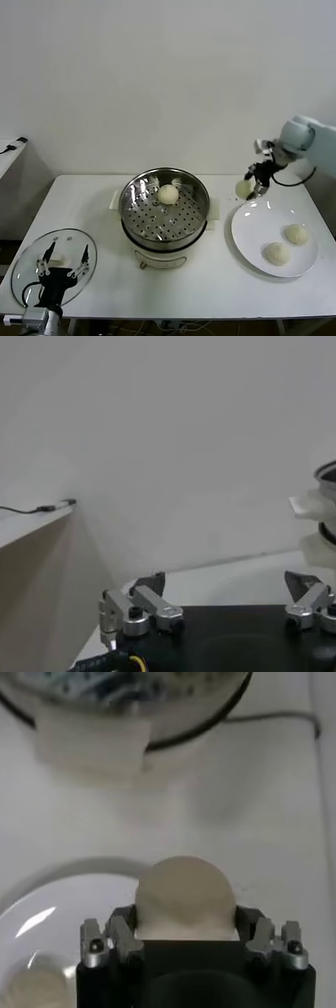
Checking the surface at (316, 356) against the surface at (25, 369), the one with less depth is the surface at (316, 356).
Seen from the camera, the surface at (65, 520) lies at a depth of 76.7 centimeters.
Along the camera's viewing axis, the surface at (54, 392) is 70.1 centimeters out.
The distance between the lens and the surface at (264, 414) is 62.0 centimeters.
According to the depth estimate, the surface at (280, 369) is 59.3 centimeters from the camera.
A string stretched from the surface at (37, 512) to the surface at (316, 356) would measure 67.5 centimeters.
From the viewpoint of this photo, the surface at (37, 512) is 69.8 centimeters away.
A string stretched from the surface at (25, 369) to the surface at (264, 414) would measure 52.8 centimeters.
